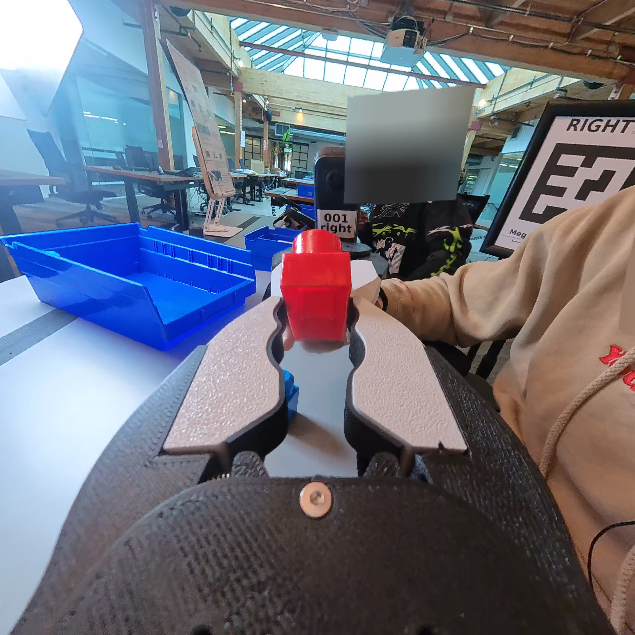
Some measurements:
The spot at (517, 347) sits 0.350 metres from the camera.
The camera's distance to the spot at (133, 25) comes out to 4.293 metres.
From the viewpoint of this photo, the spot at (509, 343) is 0.944 metres away.
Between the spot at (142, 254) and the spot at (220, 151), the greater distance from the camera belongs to the spot at (220, 151).
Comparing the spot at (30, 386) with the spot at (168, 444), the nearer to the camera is the spot at (168, 444).
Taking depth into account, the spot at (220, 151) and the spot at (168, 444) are 1.351 metres apart.
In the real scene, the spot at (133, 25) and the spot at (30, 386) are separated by 6.776 metres, point to point.
